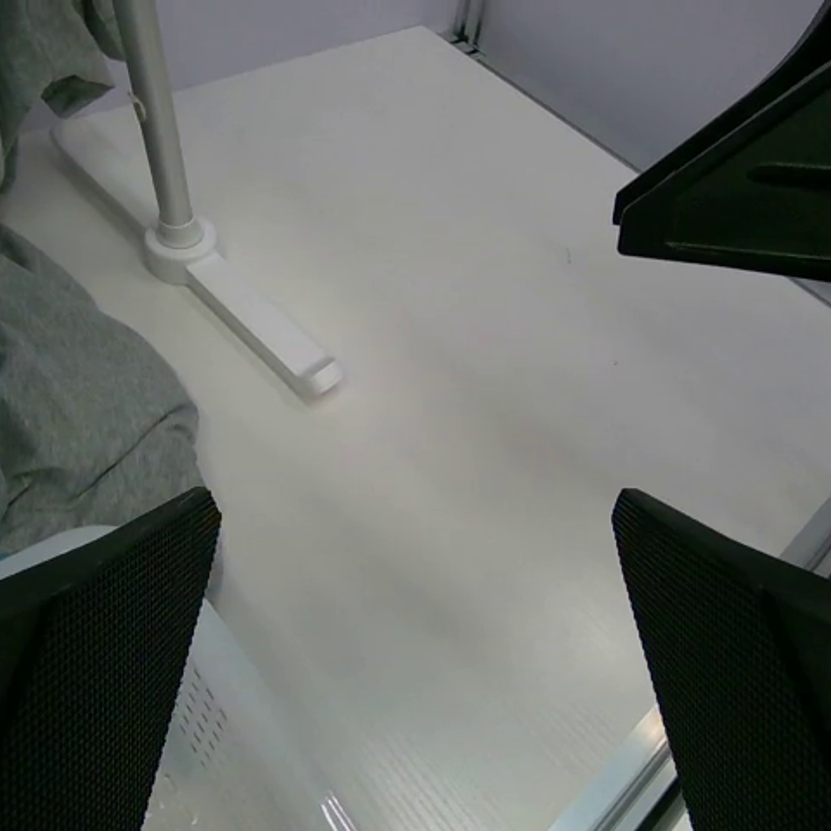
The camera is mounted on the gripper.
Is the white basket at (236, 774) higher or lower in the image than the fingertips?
lower

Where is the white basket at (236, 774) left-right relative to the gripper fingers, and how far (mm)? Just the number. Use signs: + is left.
+81

